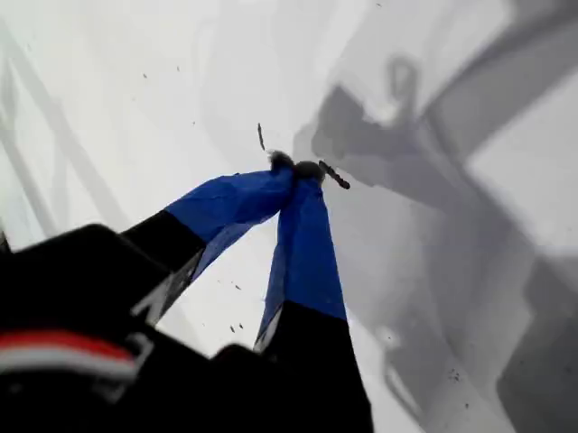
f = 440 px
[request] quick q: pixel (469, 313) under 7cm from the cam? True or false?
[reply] False
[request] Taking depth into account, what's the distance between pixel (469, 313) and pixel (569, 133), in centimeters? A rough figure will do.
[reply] Around 7cm.
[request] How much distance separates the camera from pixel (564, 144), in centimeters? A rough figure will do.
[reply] Estimated at 13cm.
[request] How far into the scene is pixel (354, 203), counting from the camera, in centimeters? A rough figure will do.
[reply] Roughly 19cm.
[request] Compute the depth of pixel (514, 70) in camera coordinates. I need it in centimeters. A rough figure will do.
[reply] About 13cm from the camera.
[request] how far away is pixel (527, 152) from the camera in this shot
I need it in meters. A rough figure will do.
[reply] It's 0.13m away.
